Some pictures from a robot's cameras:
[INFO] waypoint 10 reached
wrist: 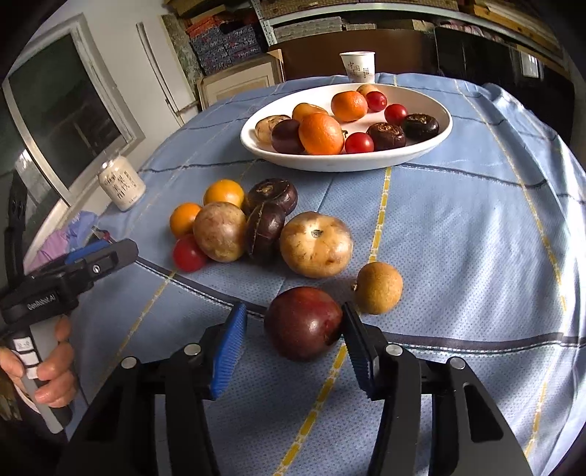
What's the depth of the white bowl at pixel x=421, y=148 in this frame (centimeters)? About 14.5 centimeters
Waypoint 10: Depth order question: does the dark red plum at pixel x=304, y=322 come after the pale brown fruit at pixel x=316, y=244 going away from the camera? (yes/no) No
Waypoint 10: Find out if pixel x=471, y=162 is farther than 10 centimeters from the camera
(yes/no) Yes
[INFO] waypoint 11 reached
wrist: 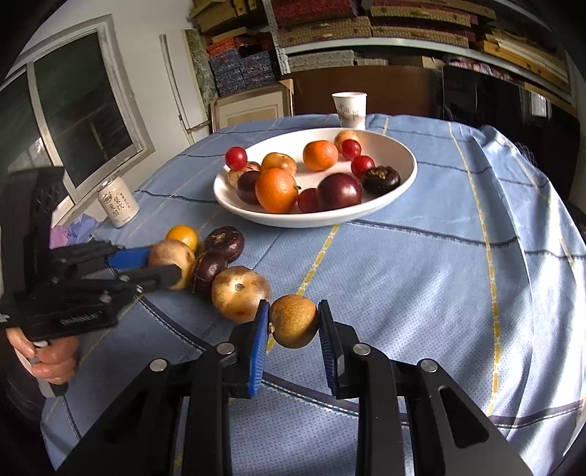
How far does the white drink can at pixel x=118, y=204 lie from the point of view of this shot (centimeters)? About 30.8 centimeters
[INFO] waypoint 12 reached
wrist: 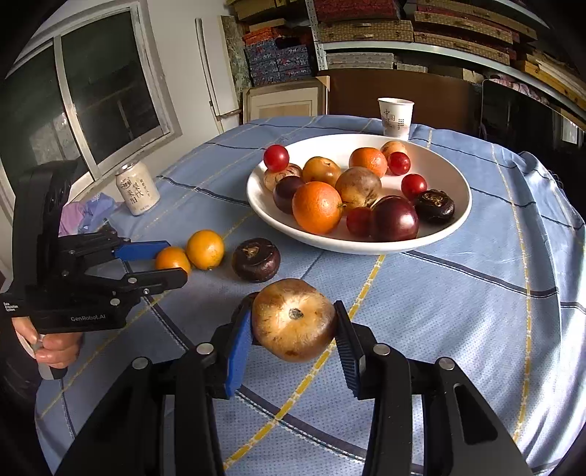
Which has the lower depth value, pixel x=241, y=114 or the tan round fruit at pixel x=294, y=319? The tan round fruit at pixel x=294, y=319
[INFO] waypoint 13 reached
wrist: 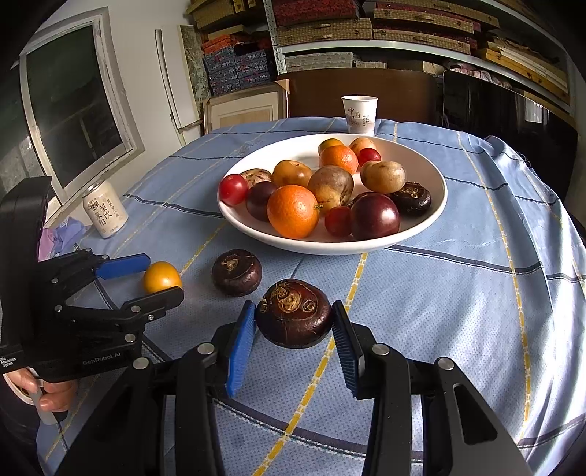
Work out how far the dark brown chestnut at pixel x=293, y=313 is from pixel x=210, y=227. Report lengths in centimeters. About 18.0 centimeters
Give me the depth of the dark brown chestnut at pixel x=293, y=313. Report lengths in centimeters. About 10.7 centimeters
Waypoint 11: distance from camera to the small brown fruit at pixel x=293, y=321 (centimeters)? About 10.5 centimeters
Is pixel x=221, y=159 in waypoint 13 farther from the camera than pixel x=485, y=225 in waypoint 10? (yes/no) Yes
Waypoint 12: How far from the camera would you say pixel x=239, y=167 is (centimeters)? About 37.3 centimeters
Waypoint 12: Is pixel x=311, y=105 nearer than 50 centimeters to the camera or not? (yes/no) No
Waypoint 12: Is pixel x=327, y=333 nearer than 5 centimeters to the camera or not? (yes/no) No
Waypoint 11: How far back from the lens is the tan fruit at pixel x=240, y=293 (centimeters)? About 14.9 centimeters
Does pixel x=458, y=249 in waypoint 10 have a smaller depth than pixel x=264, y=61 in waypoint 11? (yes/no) Yes
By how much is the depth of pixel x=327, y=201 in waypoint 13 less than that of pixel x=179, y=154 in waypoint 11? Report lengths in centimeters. 34.9 centimeters
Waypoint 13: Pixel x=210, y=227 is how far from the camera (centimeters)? About 24.7 centimeters
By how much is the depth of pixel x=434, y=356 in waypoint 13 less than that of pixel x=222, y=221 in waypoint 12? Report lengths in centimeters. 14.5 centimeters
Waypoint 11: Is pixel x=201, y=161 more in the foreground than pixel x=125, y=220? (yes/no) No
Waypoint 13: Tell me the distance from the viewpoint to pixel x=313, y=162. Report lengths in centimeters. About 30.9 centimeters
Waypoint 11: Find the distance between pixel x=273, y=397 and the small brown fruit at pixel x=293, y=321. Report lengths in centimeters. About 5.9 centimeters
